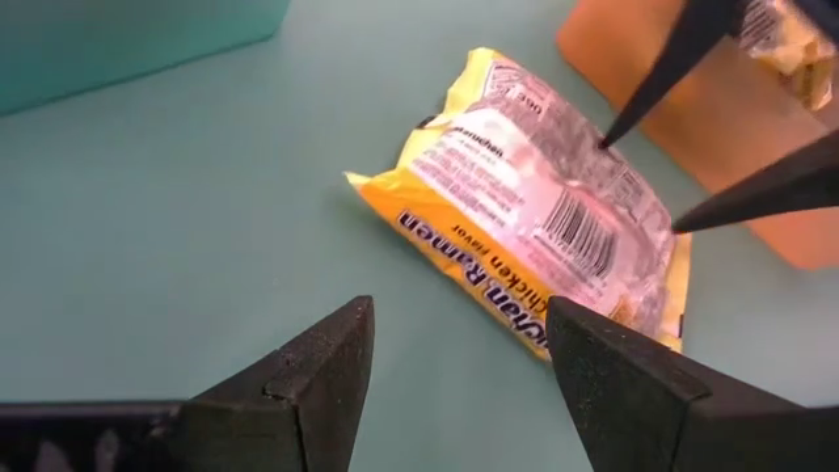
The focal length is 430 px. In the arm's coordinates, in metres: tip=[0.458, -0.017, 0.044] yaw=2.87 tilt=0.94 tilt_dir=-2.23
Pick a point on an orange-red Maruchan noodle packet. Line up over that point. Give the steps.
Orange-red Maruchan noodle packet: pixel (528, 210)
Where the gripper would land: (405, 345)
Gap right in the image ~ 0.037 m
Gap up in the image ~ 0.048 m
Image right, in the arm's axes = (cos(yaw), sin(yaw)) = (cos(2.87), sin(2.87)) = (-0.963, 0.268)
Image up, in the arm's axes = (-sin(yaw), cos(yaw)) = (-0.268, -0.963)
Move = gap right * image right + gap up * image up = 0.037 * (-0.963, 0.268) + 0.048 * (-0.268, -0.963) = (-0.048, -0.036) m
Goal = tip + move = (0.458, -0.017) + (-0.048, -0.036) = (0.410, -0.053) m
Distance to move = sqrt((-0.048)**2 + (-0.036)**2) = 0.060 m
Lined up before moving (within 0.02 m)? 0.060 >= 0.02, so no
